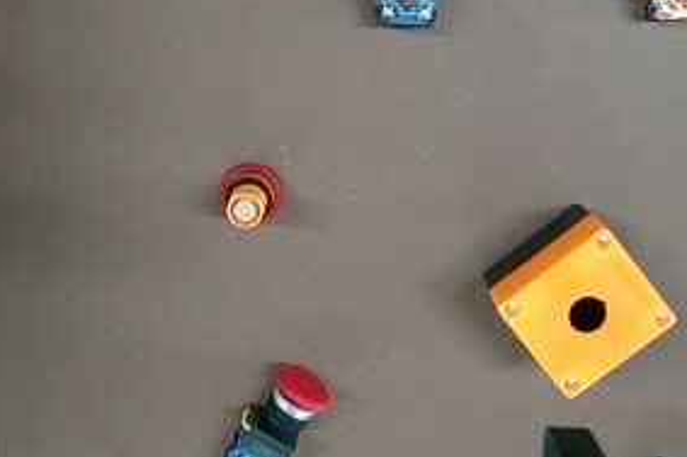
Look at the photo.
Q1. The red-capped button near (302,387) doesn't move. Which direction in the frame, up or down, does the orange box near (571,295) have to travel to reach it?
A1. down

Q2. To put the red-capped button where the orange box near (571,295) is, should it go right or left in the photo?
A2. right

Q3. If the gripper fingers can only open to 40 millimeters, is the orange box near (571,295) too wide to fit between them?
A3. yep

